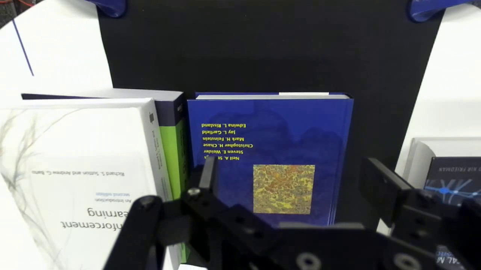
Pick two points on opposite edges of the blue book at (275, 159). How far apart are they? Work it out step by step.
Physical size ≈ 18.1 cm
Edge pixels: (193, 159), (343, 159)
Size in the image = 343 - 193 = 150 px
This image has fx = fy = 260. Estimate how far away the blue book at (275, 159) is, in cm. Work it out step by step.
Depth = focal length × physical size / size in the image = 260 × 18.1 / 150 = 31.4 cm
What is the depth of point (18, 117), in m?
0.262
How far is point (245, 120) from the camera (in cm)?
29.2
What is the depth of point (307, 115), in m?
0.285
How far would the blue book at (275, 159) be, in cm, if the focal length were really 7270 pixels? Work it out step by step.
Depth = focal length × physical size / size in the image = 7270 × 18.1 / 150 = 877.2 cm
